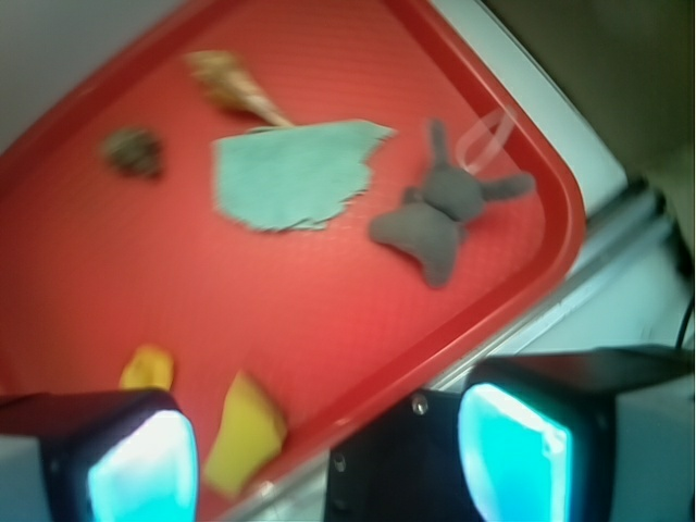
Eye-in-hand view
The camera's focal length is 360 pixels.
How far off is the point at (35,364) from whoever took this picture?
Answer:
249 millimeters
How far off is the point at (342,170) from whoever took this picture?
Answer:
233 millimeters
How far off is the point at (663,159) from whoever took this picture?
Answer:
200 millimeters
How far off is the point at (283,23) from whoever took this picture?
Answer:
247 millimeters
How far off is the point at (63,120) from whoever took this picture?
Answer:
248 millimeters
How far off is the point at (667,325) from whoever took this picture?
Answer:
233 millimeters
